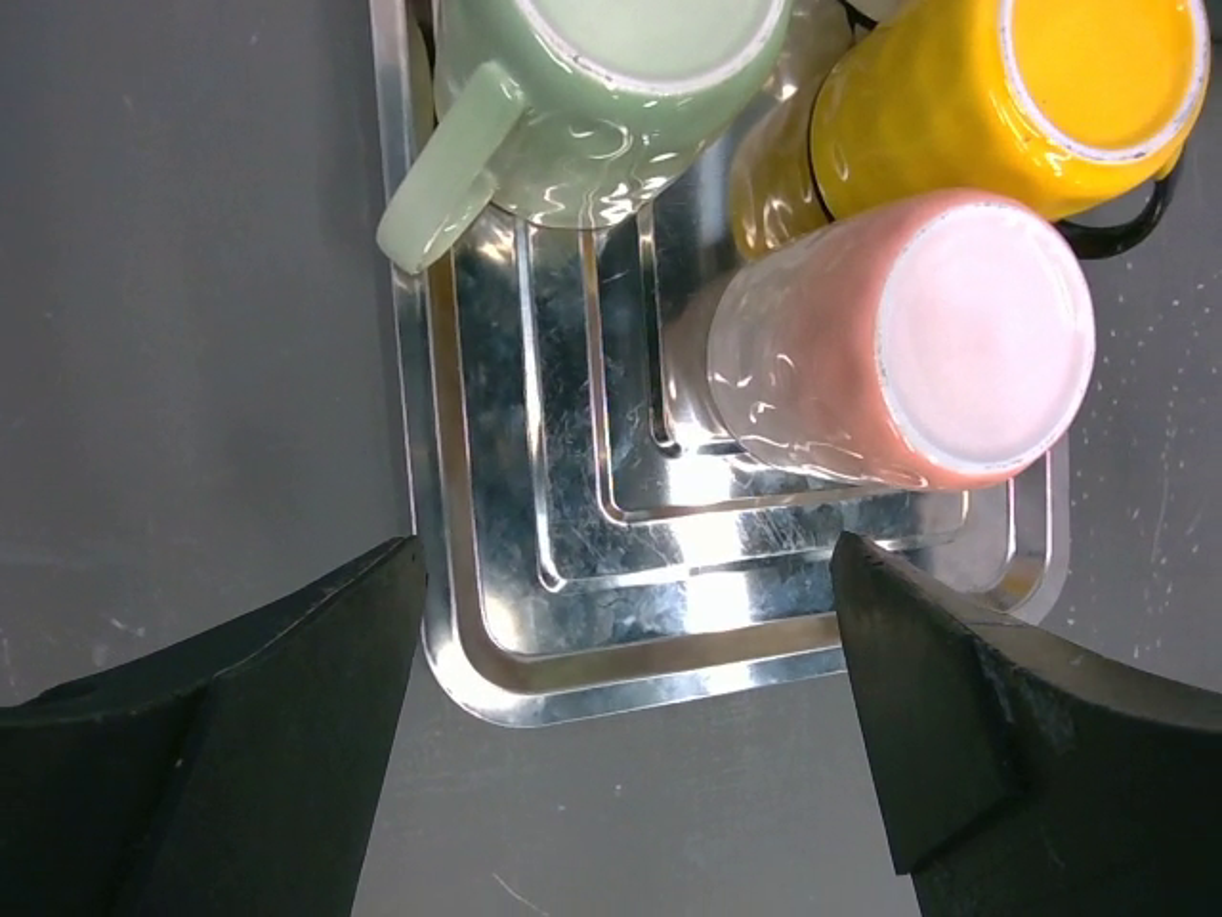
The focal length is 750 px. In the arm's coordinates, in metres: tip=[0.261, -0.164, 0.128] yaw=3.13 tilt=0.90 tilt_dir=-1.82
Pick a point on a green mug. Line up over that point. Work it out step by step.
Green mug: pixel (592, 77)
Going straight down, the gripper lands at: (536, 514)
Error right in the image ≈ -0.003 m
Error up in the image ≈ 0.103 m
Image right, in the arm's axes = (cos(yaw), sin(yaw)) = (cos(3.13), sin(3.13)) = (-1.000, 0.012)
Image up, in the arm's axes = (-sin(yaw), cos(yaw)) = (-0.012, -1.000)
Move = error right × image right + error up × image up = -0.003 × (-1.000, 0.012) + 0.103 × (-0.012, -1.000) = (0.002, -0.103) m
Goal = tip + move = (0.261, -0.164) + (0.002, -0.103) = (0.263, -0.267) m
Length of the move = √(0.002² + (-0.103)²) = 0.103 m
Lined up already (within 0.02 m)? 0.103 ≥ 0.02, so no
